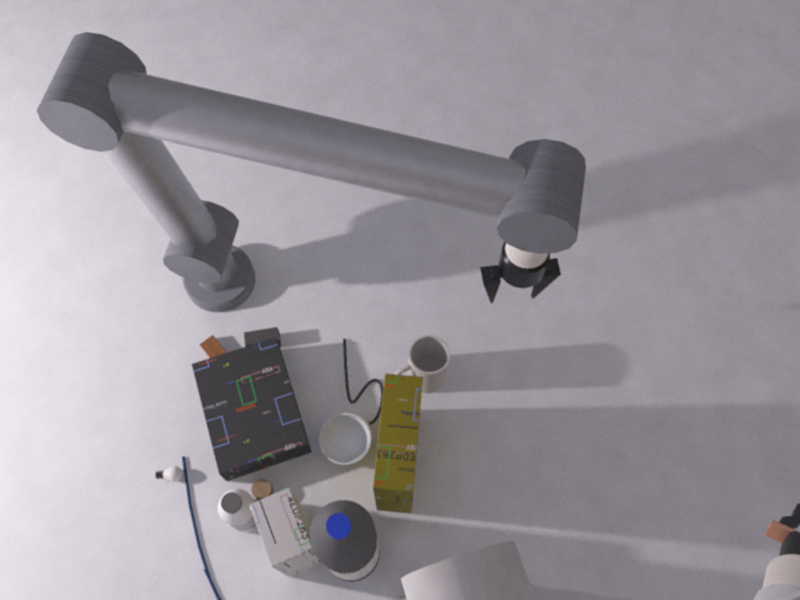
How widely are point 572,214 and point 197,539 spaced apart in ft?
2.58

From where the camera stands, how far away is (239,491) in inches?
45.65

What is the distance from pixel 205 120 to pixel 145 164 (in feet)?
0.55

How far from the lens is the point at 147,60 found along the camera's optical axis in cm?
163.3

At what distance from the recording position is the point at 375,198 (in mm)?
1489

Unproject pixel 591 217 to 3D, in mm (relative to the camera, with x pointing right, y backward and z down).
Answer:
(372, -1471, -160)

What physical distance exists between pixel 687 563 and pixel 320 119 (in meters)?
0.89

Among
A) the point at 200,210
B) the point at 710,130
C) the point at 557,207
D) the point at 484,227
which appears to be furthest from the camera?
the point at 710,130

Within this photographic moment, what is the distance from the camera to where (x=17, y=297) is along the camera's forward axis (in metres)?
1.40

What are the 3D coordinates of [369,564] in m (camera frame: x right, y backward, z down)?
(-0.044, -1.083, 0.378)

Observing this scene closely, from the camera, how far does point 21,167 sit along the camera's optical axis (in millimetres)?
1519

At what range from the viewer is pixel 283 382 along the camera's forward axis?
1270 mm

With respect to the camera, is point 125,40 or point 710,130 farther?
point 125,40

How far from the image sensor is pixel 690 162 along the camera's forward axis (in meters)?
1.52

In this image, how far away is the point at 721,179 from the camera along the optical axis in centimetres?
150.7

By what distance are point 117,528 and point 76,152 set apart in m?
0.76

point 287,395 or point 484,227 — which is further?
point 484,227

